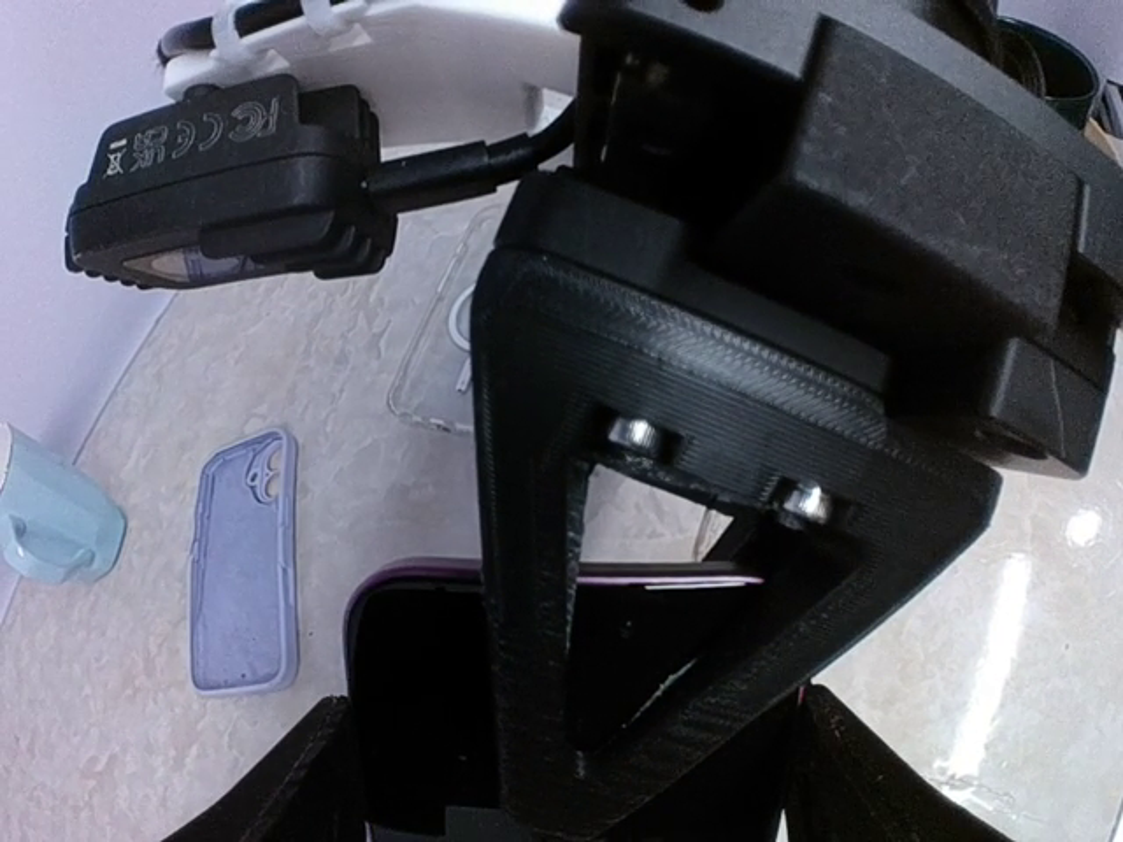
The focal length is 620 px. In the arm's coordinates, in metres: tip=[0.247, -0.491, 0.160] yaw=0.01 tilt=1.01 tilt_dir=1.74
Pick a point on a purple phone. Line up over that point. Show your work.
Purple phone: at (413, 702)
Going straight down, the gripper lands at: (571, 728)
Gap right in the picture ≈ -0.021 m
Gap up in the picture ≈ 0.003 m
Picture right, in the arm's axes = (cos(yaw), sin(yaw)) = (cos(0.01), sin(0.01)) = (1.000, 0.010)
Picture up, in the arm's axes = (-sin(yaw), cos(yaw)) = (-0.010, 1.000)
Move = gap right × picture right + gap up × picture up = -0.021 × (1.000, 0.010) + 0.003 × (-0.010, 1.000) = (-0.021, 0.003) m
Target = tip + move = (0.247, -0.491) + (-0.021, 0.003) = (0.226, -0.488) m
Distance to move = √((-0.021)² + 0.003²) = 0.021 m
Lined up already (within 0.02 m)? 0.021 ≥ 0.02, so no
